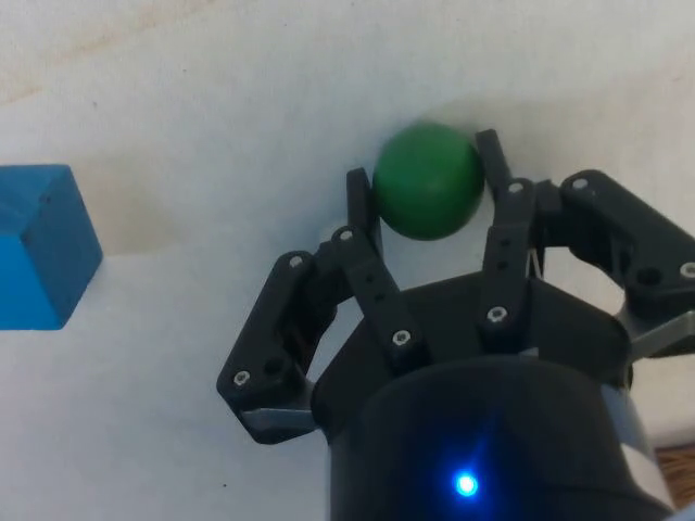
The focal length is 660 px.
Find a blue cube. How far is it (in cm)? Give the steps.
Pixel: (51, 254)
Edges: (51, 165), (51, 329)
Apparent span = 329 - 165 = 164 px
Physical span ≈ 6.8 cm
Depth = focal length × physical span / apparent span = 660 × 6.8 / 164 = 27.4 cm
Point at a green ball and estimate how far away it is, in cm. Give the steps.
Pixel: (428, 173)
Edges: (409, 237), (446, 126)
Apparent span = √((446 - 409)² + (237 - 126)²) = 117 px
Physical span ≈ 4.2 cm
Depth = focal length × physical span / apparent span = 660 × 4.2 / 117 = 23.7 cm
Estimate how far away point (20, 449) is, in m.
0.41
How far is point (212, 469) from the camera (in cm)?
41.9
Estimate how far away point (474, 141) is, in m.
0.26
